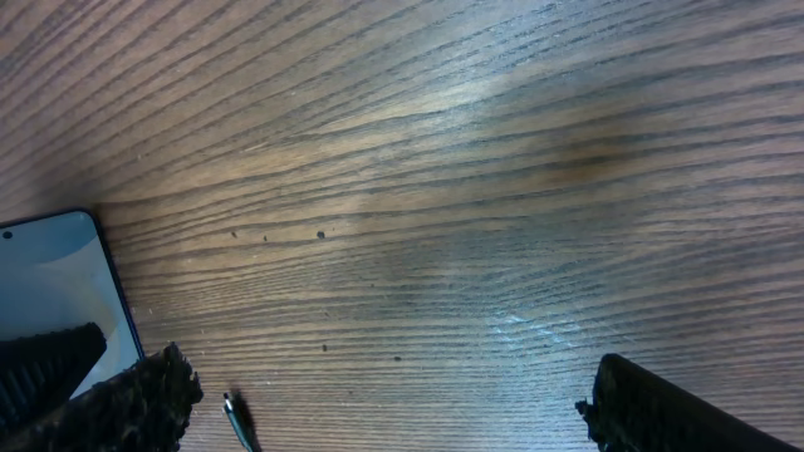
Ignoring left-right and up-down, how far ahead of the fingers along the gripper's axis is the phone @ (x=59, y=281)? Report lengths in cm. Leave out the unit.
10.0
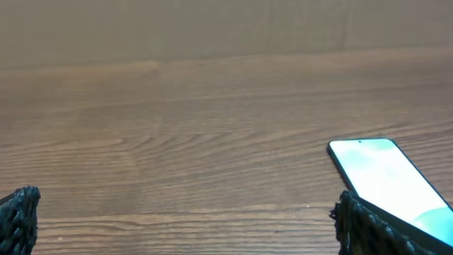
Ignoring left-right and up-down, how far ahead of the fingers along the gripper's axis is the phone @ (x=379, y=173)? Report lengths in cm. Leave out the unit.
18.2
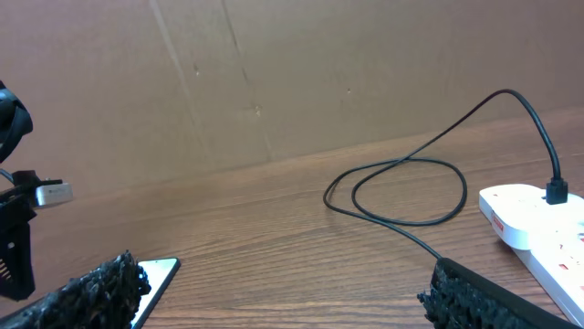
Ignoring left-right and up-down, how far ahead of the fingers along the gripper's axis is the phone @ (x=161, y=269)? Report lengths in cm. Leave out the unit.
23.6
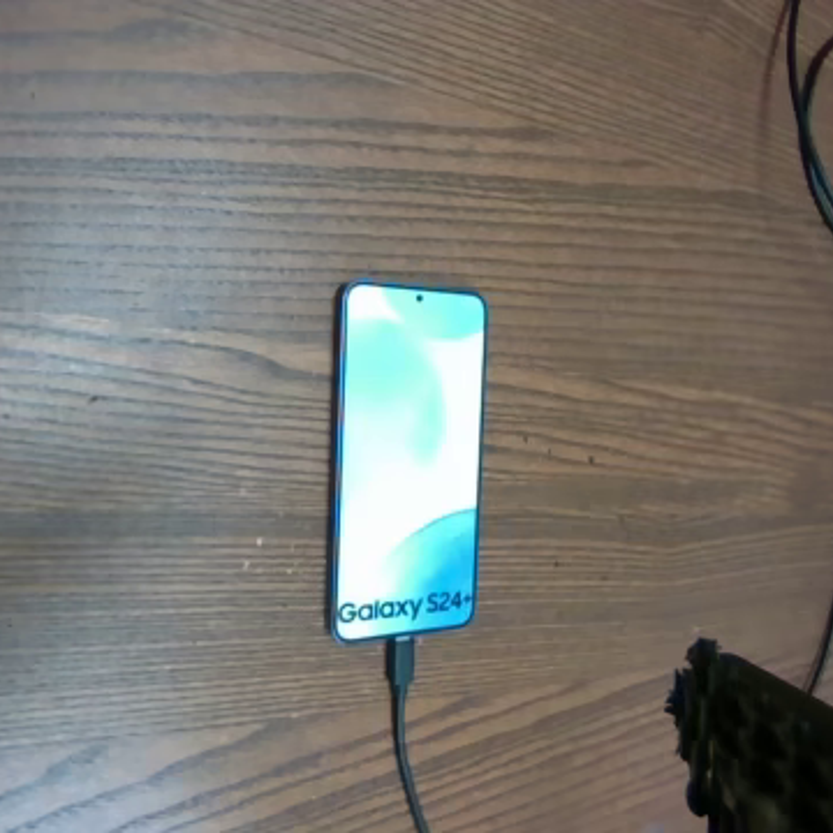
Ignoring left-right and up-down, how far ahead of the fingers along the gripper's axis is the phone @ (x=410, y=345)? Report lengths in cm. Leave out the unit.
24.6
